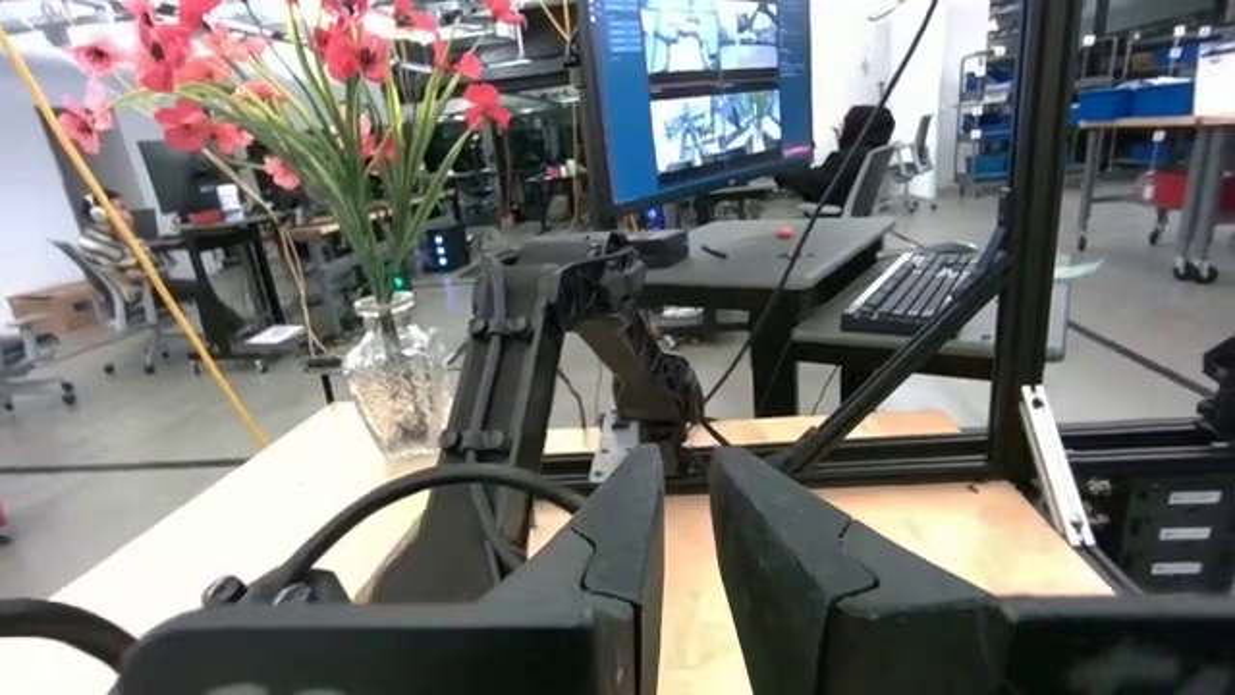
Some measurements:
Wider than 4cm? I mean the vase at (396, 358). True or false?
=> true
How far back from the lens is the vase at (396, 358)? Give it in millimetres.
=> 477mm
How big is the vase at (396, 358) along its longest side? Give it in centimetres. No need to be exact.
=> 13cm
